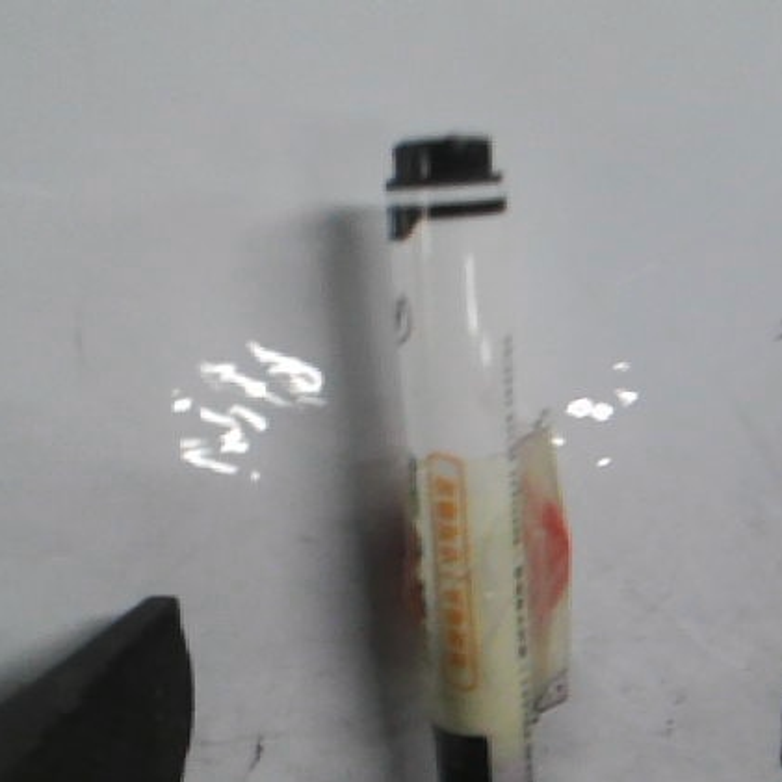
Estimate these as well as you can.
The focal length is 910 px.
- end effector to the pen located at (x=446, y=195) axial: 0.017m
